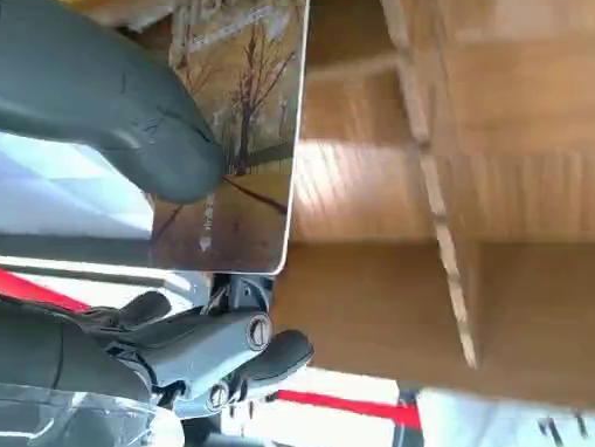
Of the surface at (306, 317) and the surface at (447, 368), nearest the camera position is the surface at (447, 368).
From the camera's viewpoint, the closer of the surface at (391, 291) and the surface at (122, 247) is the surface at (391, 291).
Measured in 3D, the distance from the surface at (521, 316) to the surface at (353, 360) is 3.0 inches.
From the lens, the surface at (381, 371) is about 9.6 inches away.
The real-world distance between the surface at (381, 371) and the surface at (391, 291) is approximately 1.5 inches.
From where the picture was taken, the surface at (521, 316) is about 9.1 inches away.
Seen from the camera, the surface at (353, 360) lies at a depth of 9.9 inches.
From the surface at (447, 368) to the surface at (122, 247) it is 129.5 inches.
